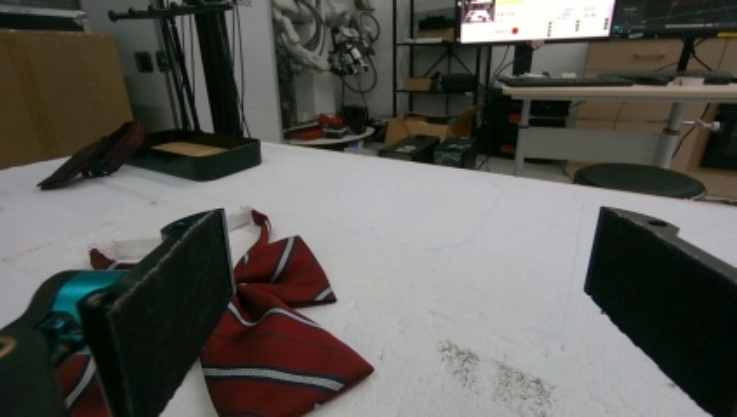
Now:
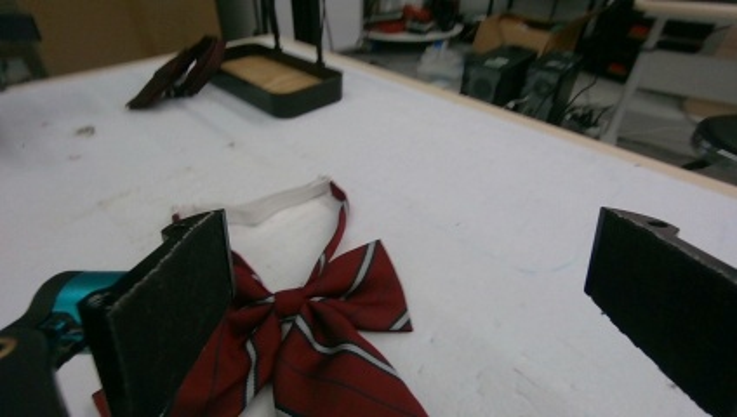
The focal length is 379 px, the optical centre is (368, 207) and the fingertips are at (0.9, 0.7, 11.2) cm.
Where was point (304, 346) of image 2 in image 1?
[232, 321]
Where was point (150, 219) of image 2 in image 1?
[64, 264]
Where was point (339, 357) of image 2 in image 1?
[265, 319]
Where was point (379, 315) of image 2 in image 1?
[304, 290]
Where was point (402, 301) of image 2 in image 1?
[324, 279]
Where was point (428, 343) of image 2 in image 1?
[352, 307]
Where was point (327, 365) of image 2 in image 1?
[253, 329]
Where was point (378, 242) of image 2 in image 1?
[297, 237]
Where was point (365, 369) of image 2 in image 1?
[290, 323]
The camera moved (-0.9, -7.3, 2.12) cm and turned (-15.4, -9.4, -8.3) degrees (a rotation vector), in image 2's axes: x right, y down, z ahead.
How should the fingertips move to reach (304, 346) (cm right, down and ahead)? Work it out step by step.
Match in image 1: (232, 321)
Lens distortion: small
Corrected for the turn = (232, 321) rotated by (15.4, 9.4, 8.3) degrees = (296, 199)
Disparity in y = 199 - 346 = -147 px
Pixels from centre = 199 - 207 = -8 px
Depth = (focal length * move down - pixels from centre * move ahead) / disparity = (379 * (-7.3) - (-8) * 2.12) / (-147) = (-2766.7 - (-16.96)) / (-147) = -2749.74 / (-147) = 18.7 cm
Right of the camera = (x - centre x) * depth / focal length = (304 - 368) * 18.7 / 379 = -3.2 cm
Down from the camera = (y - centre y) * depth / focal length = (346 - 207) * 18.7 / 379 = 6.9 cm
From the fingertips = (right, down, depth) - fingertips = (-3.2, 6.9, 18.7) - (0.9, 0.7, 11.2) = (-4.1, 6.2, 7.5) cm
Between the fingers? no
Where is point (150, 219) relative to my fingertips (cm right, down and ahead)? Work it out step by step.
Match in image 1: (64, 264)
Lens distortion: small
Corrected for the turn = (64, 264) rotated by (15.4, 9.4, 8.3) degrees = (155, 125)
Disparity in y = 125 - 219 = -94 px
Pixels from centre = 125 - 207 = -82 px
Depth = (focal length * move down - pixels from centre * move ahead) / disparity = (379 * (-7.3) - (-82) * 2.12) / (-94) = (-2766.7 - (-173.84)) / (-94) = -2592.86 / (-94) = 27.6 cm
Right of the camera ~ -16.0 cm
Down from the camera ~ 0.9 cm
From the fingertips = (right, down, depth) - fingertips = (-16.0, 0.9, 27.6) - (0.9, 0.7, 11.2) = (-16.9, 0.2, 16.4) cm
Between the fingers? no
